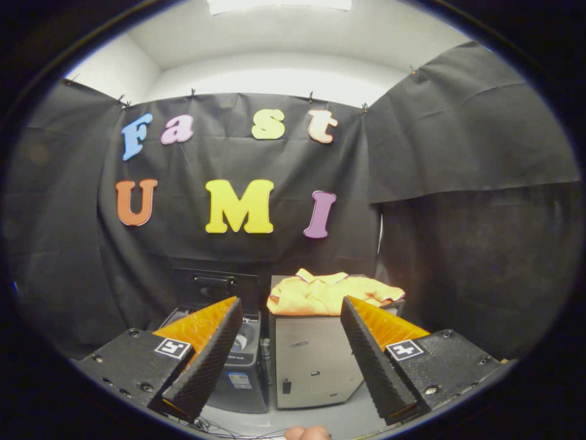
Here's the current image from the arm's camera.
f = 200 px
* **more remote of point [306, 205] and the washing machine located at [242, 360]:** Point [306, 205]
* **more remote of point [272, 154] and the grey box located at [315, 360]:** Point [272, 154]
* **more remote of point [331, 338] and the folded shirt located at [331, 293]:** The folded shirt located at [331, 293]
